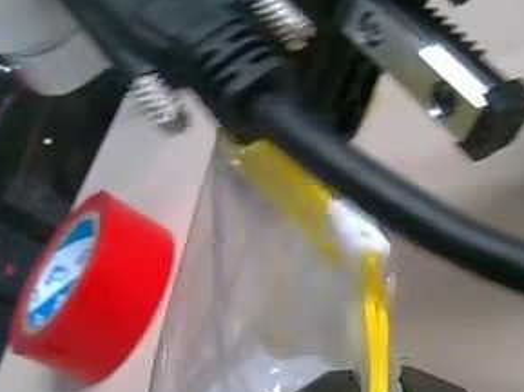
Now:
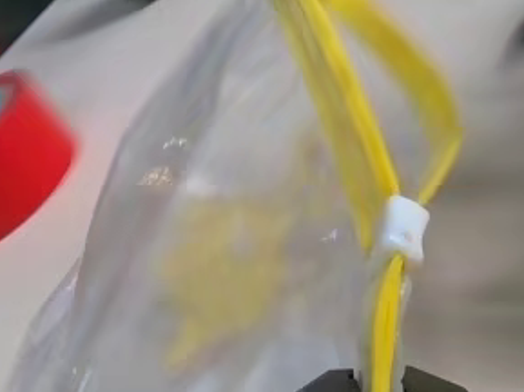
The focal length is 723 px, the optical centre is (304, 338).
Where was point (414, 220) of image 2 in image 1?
moved
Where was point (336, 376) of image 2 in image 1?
on the gripper
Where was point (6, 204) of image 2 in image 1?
[122, 323]
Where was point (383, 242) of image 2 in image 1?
moved
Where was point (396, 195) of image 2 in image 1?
moved
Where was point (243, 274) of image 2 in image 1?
out of view
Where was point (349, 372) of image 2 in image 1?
on the gripper
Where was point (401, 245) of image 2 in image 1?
moved
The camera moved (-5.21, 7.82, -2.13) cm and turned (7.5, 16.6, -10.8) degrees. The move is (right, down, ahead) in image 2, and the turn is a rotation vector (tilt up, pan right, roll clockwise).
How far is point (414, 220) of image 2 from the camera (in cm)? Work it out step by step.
In image 1: it moved, so can't triangulate
Depth ~ 9.5 cm
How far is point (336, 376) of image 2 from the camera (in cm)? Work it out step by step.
In image 1: it moves with the camera, so can't triangulate
Depth ~ 8.8 cm
